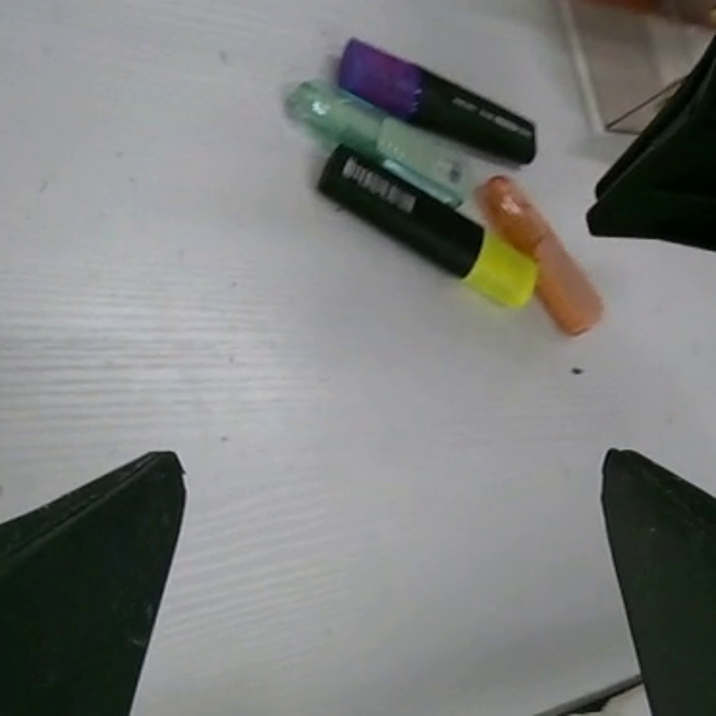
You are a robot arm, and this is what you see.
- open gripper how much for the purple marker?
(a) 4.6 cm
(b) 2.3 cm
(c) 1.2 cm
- b
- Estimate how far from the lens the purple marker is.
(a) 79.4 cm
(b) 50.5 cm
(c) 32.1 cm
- c
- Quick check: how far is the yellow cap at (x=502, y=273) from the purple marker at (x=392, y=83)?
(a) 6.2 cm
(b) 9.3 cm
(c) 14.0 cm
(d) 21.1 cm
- b
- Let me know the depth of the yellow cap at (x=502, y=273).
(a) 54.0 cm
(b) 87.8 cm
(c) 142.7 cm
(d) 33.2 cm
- d
